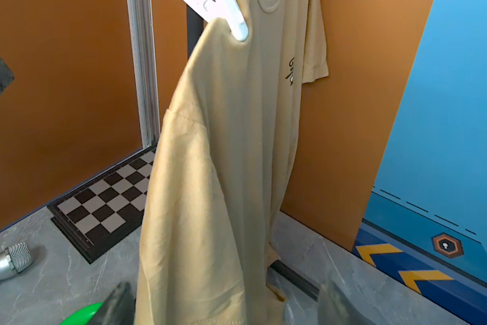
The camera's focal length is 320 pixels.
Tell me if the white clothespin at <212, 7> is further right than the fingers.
no
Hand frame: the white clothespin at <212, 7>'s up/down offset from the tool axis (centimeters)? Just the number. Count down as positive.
-5.4
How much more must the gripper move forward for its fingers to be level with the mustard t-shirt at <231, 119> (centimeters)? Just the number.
14.5
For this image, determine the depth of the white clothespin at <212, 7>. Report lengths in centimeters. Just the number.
20.8
